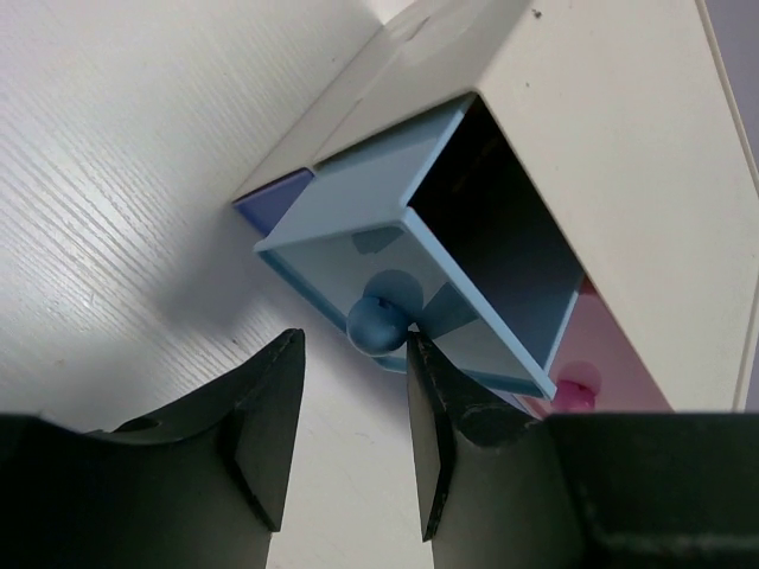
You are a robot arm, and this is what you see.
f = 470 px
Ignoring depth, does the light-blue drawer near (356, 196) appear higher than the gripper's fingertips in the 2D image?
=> yes
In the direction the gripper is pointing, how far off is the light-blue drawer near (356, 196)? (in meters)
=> 0.020 m
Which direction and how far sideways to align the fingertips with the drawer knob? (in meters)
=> right 0.008 m
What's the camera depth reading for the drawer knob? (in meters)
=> 0.141 m
